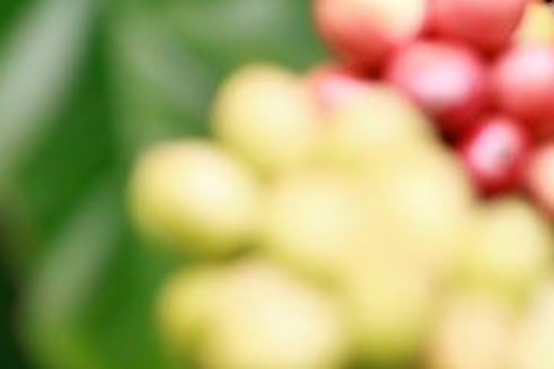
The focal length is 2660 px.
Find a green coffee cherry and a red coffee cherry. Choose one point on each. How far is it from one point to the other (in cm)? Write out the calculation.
Green coffee cherry: pixel (195, 198), depth ≈ 27.3 cm
Red coffee cherry: pixel (369, 10), depth ≈ 29.5 cm
Offset in the image plane ≈ 2.5 cm
Depth offset = 29.5 − 27.3 = 2.2 cm
Total distance = √(offset in the image plane² + depth offset²) = √(2.5² + 2.2²) = 3.3 cm
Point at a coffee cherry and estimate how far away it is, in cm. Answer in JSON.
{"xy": [272, 340], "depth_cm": 24.8}
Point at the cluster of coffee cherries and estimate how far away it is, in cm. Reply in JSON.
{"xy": [387, 288], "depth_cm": 25.3}
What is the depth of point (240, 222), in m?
0.27
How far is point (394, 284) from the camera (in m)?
0.25
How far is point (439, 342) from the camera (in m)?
0.26
